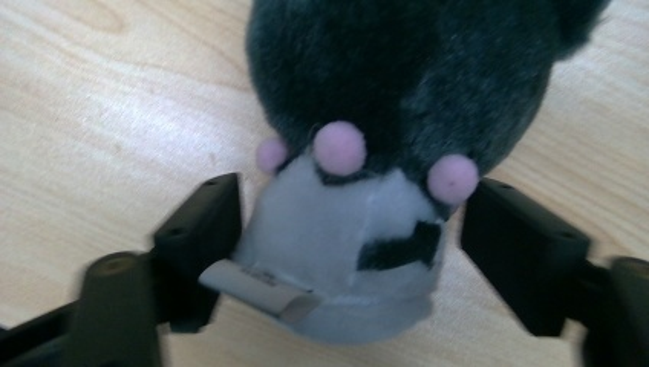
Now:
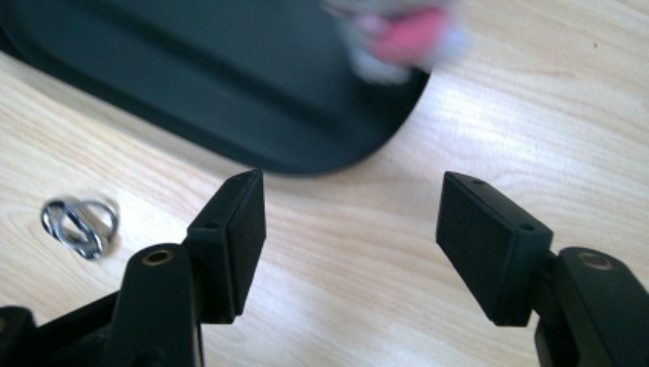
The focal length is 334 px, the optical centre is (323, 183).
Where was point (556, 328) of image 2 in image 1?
on the gripper
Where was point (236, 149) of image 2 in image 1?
out of view
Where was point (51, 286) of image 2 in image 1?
out of view
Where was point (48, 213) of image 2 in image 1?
out of view
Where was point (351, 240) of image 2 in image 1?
out of view
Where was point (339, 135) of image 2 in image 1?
out of view
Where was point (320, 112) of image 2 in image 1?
out of view
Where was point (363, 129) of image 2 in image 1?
out of view
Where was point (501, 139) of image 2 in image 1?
out of view
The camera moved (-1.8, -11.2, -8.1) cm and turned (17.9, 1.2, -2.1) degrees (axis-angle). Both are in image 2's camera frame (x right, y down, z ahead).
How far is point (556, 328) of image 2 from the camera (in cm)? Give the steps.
Match in image 1: it moves with the camera, so can't triangulate
Estimated depth: about 6.5 cm
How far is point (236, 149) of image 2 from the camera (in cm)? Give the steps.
Match in image 1: out of view, so can't triangulate
Estimated depth: about 20.6 cm
